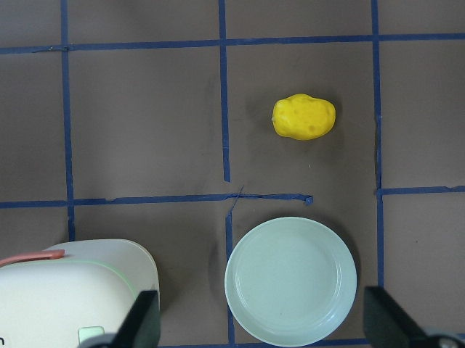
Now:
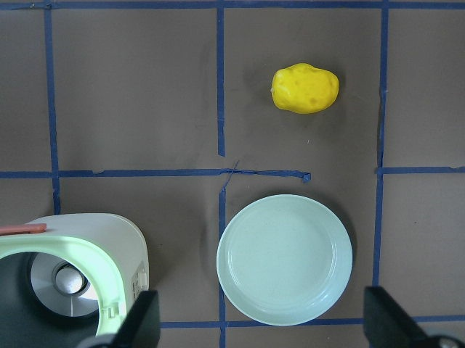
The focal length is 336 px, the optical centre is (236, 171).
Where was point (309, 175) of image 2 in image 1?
[311, 197]
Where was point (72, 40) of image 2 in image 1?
[87, 78]
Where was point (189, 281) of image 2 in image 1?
[198, 304]
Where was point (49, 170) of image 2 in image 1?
[65, 199]
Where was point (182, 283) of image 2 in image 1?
[191, 306]
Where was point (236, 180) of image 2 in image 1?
[241, 204]
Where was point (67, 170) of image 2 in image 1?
[81, 198]
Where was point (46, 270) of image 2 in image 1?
hidden
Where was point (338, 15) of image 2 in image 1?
[332, 49]
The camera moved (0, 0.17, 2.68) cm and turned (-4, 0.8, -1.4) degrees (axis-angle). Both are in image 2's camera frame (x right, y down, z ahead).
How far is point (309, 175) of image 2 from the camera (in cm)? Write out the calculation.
Same point in image 1: (311, 197)
Lens distortion: small
Corrected for the turn = (311, 197) rotated by (4, -0.8, 1.4) degrees = (305, 175)
Shift in x = 305 - 309 = -4 px, too small to triangulate
Estimated depth ≈ 50.6 cm
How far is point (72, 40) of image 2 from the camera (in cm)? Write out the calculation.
Same point in image 1: (87, 78)
Lens distortion: small
Corrected for the turn = (87, 78) rotated by (4, -0.8, 1.4) degrees = (81, 48)
Shift in x = 81 - 72 = 9 px, too small to triangulate
Estimated depth ≈ 47.6 cm
